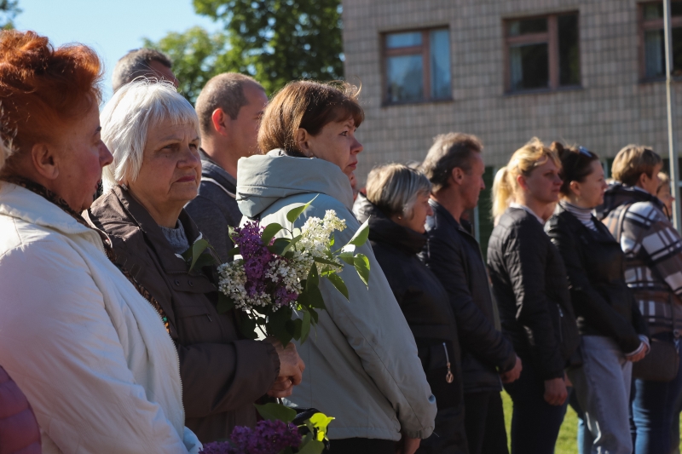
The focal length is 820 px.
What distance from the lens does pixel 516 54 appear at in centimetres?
1590

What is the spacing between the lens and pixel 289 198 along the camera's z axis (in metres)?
3.17

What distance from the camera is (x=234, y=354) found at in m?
2.35

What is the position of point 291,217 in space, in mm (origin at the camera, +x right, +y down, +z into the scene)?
(-142, -27, 2391)

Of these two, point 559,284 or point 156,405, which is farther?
point 559,284

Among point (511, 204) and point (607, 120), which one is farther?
point (607, 120)

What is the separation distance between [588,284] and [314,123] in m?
2.73

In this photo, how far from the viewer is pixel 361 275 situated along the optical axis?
8.00ft

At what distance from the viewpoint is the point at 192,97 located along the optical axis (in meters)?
34.7

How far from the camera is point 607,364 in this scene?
523cm

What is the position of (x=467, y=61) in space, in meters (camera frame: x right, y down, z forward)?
(2.45, -3.20, 15.94)

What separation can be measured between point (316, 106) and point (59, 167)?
150 centimetres

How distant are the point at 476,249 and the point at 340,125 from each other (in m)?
1.61

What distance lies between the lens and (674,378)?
568 centimetres

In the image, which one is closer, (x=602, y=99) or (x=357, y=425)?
(x=357, y=425)

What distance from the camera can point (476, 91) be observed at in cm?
1595

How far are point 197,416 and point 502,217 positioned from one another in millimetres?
3350

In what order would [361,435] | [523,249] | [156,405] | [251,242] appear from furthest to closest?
[523,249] > [361,435] > [251,242] > [156,405]

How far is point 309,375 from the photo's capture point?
121 inches

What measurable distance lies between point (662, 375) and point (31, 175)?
15.6 feet

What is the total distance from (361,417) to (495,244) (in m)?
2.45

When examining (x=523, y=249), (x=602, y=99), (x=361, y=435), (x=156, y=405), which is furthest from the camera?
(x=602, y=99)

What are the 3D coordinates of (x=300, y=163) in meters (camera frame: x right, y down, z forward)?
(-0.16, -0.25, 3.17)
